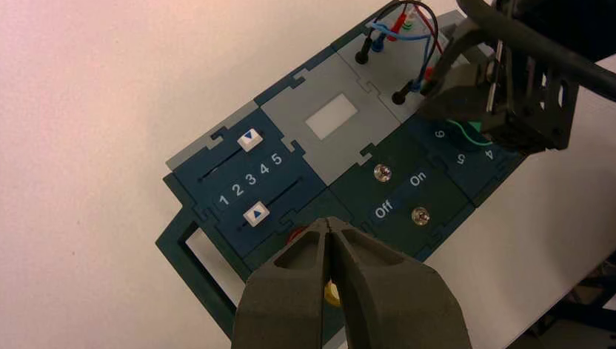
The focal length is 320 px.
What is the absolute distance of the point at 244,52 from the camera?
1.337 feet

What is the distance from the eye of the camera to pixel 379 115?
1.041 ft

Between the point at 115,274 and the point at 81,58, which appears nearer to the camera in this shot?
the point at 115,274

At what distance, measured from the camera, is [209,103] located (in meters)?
0.389

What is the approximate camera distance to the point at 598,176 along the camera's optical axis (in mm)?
433

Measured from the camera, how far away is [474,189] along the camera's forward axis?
0.313 metres

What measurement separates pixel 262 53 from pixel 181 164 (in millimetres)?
200

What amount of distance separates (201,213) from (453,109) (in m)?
0.226

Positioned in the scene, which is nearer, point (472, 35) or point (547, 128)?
point (547, 128)

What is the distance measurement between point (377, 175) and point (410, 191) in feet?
0.113

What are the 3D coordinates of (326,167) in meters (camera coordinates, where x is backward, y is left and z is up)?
(-0.300, -0.017, 0.006)

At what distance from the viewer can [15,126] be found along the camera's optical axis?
35.6 centimetres

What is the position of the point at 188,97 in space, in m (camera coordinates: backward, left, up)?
(-0.387, 0.145, 0.093)

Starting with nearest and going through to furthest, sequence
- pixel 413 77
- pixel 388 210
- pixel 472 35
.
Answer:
pixel 472 35, pixel 388 210, pixel 413 77

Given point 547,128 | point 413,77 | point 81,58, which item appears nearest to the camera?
point 547,128

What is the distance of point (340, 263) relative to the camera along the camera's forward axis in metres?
0.111

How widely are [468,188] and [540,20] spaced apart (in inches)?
6.63

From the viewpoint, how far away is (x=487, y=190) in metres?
0.314

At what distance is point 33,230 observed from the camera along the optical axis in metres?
0.337

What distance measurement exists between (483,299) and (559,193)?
0.179 meters

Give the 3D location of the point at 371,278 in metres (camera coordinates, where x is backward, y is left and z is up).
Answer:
(-0.081, -0.016, -0.026)

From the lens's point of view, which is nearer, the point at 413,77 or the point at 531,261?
the point at 413,77
